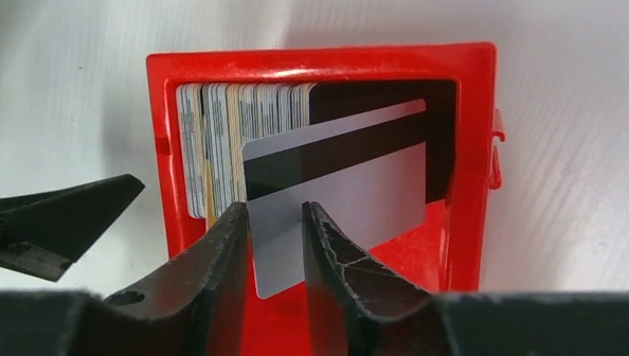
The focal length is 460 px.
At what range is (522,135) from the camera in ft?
0.668

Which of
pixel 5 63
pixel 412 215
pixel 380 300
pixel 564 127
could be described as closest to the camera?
pixel 380 300

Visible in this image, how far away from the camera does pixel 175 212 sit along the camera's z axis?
7.09 inches

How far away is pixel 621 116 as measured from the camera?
0.190m

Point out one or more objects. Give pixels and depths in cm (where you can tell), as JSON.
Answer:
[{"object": "credit cards", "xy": [239, 141]}, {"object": "red plastic bin", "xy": [320, 61], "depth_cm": 14.6}]

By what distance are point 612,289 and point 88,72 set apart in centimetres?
29.8

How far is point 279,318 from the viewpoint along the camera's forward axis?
25.3cm

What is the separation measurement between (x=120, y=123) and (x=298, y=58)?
0.557ft

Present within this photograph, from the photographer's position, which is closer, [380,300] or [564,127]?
[380,300]

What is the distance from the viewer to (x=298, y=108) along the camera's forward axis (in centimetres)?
15.4

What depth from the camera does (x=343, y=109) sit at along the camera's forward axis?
0.489 feet

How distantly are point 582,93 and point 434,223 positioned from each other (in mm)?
81

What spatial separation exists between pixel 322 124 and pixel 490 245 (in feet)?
0.402

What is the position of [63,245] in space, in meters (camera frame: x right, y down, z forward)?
(-0.139, 0.037, 0.244)

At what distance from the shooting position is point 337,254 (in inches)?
3.88

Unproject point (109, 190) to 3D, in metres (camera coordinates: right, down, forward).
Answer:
(-0.115, 0.007, 0.248)

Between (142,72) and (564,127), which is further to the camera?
(142,72)

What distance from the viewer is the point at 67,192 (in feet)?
0.765
